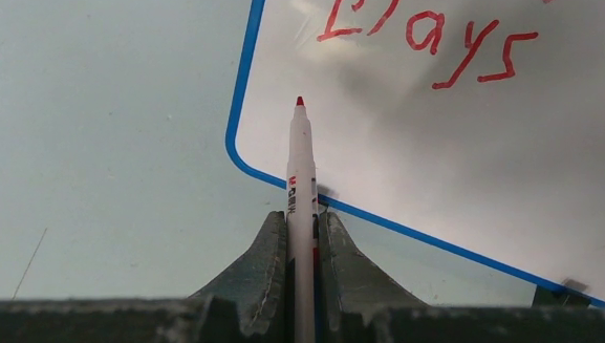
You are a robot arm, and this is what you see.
[request] Please tell me the depth of the spot at pixel (x=315, y=275) as seen from the camera. Reply in plain English.
[reply] 9.4 cm, roughly.
[request] In this image, which is closer: the spot at pixel (x=167, y=50) or the spot at pixel (x=349, y=255)? Reply in plain English.
[reply] The closer one is the spot at pixel (x=349, y=255).
[request] How far from the spot at pixel (x=591, y=1) is the spot at pixel (x=120, y=243)? Reply in plain English.
[reply] Roughly 25.6 cm in a straight line.
[request] Tell me the distance from the viewpoint to the spot at pixel (x=120, y=243). Reply in plain English.
[reply] Depth: 26.0 cm.
